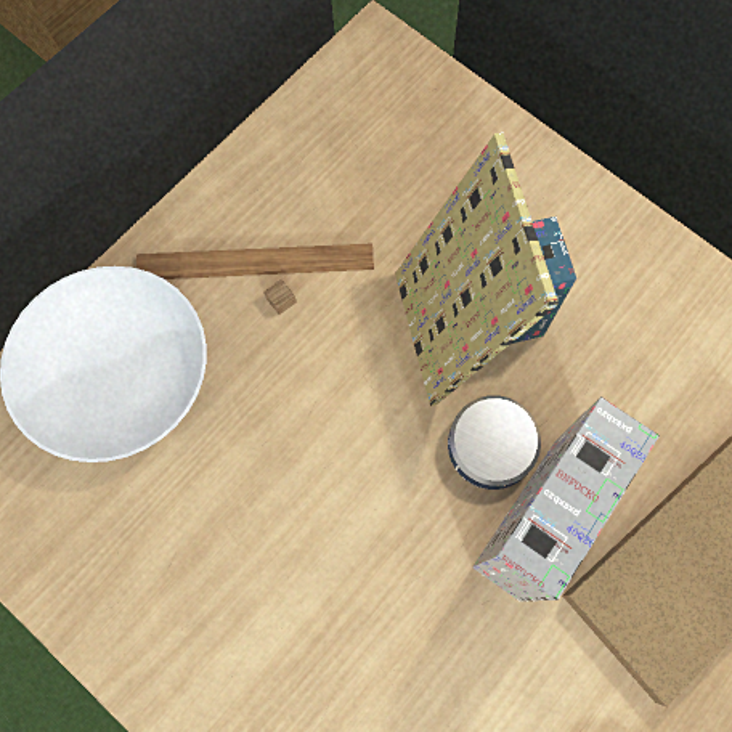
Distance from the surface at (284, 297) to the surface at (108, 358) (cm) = 18.3 centimetres
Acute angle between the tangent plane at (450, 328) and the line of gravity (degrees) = 18°
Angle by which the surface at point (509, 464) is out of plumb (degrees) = 90°
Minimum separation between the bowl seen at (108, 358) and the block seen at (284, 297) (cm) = 7.1 centimetres
